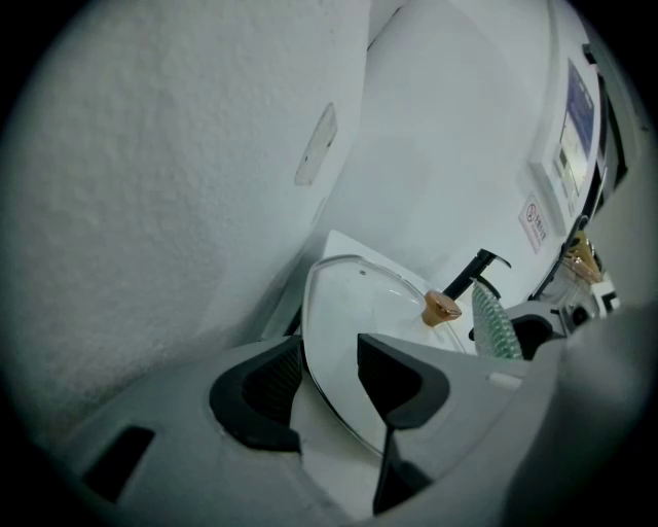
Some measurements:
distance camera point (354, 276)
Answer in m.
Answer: 0.252
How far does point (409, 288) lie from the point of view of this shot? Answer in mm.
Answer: 315
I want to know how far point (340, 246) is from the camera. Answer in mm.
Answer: 314
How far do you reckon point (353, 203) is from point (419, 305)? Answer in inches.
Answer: 10.8
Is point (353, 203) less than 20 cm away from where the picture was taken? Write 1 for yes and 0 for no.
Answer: 0
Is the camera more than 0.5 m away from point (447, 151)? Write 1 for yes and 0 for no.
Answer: 0
